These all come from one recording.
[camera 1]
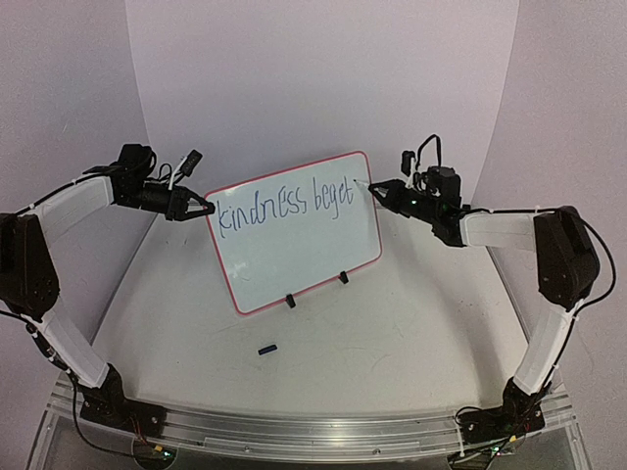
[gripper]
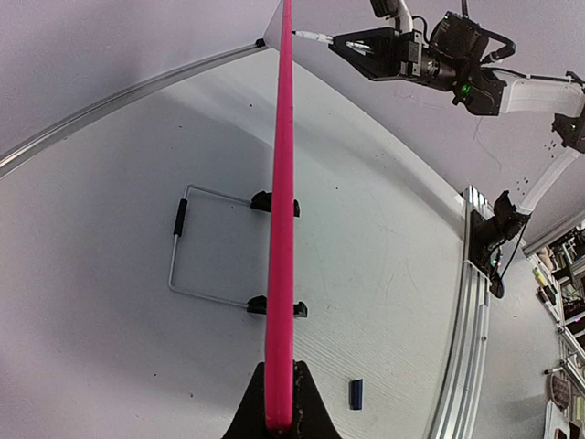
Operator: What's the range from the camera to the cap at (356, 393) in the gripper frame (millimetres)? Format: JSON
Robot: {"result_mm": 347}
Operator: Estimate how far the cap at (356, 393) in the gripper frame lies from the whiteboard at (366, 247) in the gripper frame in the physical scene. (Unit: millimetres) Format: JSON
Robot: {"result_mm": 241}
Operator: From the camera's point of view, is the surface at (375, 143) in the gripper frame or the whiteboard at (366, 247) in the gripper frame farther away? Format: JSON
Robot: {"result": "surface at (375, 143) in the gripper frame"}
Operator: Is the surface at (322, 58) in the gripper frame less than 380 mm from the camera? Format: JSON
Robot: {"result": false}
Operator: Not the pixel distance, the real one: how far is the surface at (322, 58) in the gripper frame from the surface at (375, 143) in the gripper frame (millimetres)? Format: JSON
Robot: {"result_mm": 294}
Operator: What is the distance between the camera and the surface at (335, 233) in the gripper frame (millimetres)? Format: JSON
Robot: {"result_mm": 496}
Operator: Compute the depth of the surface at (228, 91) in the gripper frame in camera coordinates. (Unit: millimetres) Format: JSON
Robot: {"result_mm": 601}
